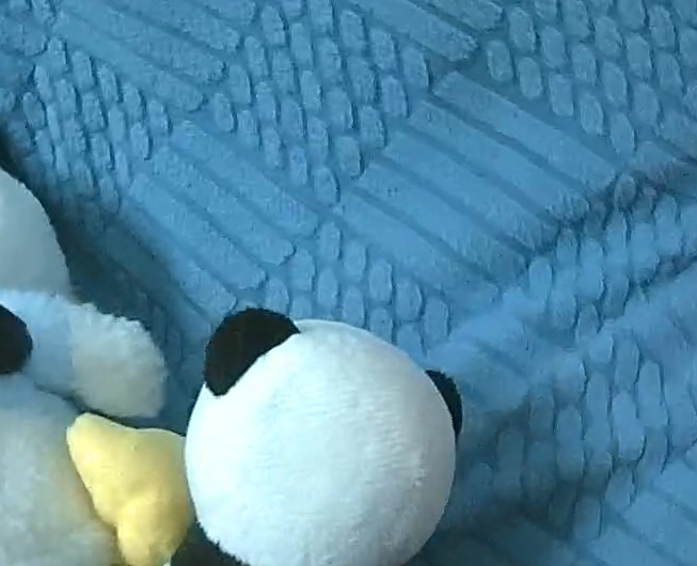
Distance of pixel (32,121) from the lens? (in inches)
10.9
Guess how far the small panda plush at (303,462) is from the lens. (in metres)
0.130
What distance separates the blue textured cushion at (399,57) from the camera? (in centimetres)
24.6
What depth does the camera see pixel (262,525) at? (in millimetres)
127
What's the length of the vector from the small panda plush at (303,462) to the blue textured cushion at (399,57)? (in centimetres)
15.7
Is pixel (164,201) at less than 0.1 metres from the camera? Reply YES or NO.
NO
